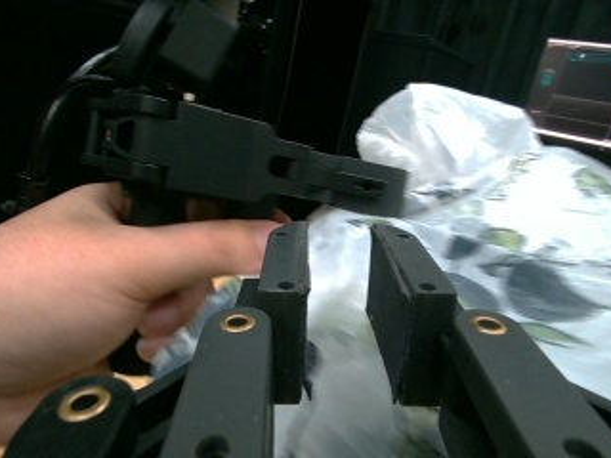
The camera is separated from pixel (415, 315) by 3 inches.
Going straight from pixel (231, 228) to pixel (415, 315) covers 4 inches.
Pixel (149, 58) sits 7 inches from the camera.
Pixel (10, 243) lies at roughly 5 inches from the camera.
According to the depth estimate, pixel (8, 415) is 6 inches from the camera.
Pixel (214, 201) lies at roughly 7 inches from the camera.
